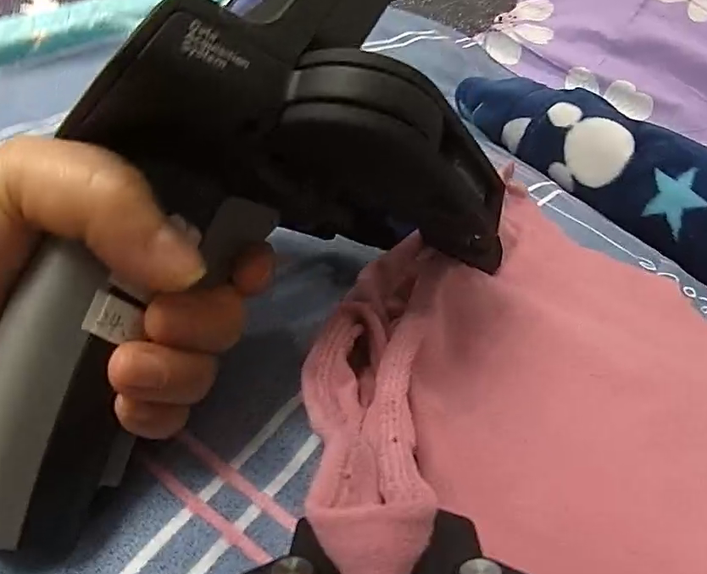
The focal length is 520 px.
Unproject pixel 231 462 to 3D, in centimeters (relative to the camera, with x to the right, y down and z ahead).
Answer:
(-3.5, 5.0, 14.1)

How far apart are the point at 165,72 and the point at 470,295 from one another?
5.80 inches

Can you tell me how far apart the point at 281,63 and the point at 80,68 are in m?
0.381

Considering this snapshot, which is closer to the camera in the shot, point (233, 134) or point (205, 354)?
point (233, 134)

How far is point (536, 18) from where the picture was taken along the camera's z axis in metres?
0.904

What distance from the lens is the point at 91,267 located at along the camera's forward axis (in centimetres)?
11.0

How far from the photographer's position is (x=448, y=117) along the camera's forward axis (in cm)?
12.0

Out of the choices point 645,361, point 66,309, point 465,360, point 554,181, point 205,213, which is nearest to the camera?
point 66,309

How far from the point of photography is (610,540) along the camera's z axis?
13.6cm

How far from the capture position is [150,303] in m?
0.120

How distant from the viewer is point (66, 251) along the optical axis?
0.108 meters

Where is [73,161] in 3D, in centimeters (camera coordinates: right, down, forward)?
(-6.3, -2.9, 10.2)

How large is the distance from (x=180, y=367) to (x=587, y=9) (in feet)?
3.531

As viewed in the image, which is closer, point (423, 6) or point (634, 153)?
point (634, 153)

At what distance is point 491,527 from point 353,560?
70 millimetres

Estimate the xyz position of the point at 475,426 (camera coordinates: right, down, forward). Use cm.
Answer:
(4.0, 4.5, 16.1)

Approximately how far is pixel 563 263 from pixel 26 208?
0.240m

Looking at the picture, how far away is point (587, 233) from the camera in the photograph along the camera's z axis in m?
0.314

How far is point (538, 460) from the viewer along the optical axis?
0.510ft

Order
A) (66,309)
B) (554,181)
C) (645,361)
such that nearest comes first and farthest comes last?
(66,309) < (645,361) < (554,181)

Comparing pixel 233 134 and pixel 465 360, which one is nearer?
pixel 233 134

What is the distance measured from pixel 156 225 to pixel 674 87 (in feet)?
3.336

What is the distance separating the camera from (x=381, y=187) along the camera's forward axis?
12.9 centimetres
